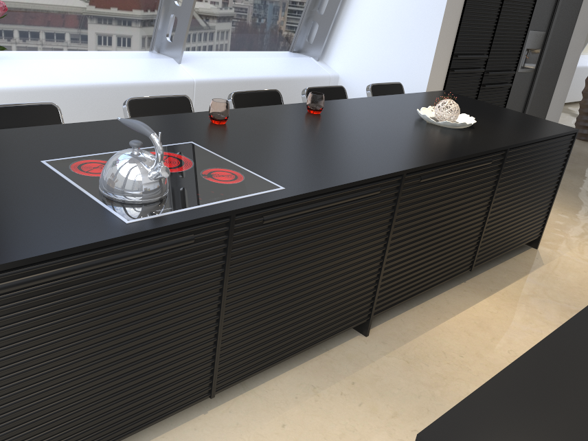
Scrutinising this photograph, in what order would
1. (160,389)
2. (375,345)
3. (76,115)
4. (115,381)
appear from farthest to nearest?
(76,115) > (375,345) > (160,389) > (115,381)

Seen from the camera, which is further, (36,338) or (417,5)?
(417,5)

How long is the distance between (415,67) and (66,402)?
422 cm

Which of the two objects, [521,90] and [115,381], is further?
[521,90]

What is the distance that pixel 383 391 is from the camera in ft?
8.44

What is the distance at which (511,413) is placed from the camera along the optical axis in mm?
1216

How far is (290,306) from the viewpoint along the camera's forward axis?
2.39 m

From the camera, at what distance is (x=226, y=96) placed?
4947 millimetres

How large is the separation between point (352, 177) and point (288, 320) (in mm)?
620

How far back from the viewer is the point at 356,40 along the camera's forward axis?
5.57 metres

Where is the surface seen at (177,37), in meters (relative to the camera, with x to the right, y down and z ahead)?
(-0.90, -1.42, 4.72)

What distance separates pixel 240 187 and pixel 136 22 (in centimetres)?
307

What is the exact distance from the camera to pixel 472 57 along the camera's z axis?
5.36 meters

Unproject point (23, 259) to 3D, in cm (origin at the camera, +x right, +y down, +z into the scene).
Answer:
(-66, 10, 148)

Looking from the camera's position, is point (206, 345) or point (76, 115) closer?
point (206, 345)

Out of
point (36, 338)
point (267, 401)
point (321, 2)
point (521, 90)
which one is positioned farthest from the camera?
point (521, 90)

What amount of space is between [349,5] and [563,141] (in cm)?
256

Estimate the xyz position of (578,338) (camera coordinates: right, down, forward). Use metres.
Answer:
(0.71, 0.29, 1.52)

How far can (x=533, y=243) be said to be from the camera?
4.24m

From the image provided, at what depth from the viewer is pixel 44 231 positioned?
1630 millimetres

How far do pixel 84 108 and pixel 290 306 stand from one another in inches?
98.5

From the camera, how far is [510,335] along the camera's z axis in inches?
124

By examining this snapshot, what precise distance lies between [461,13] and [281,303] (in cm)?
367
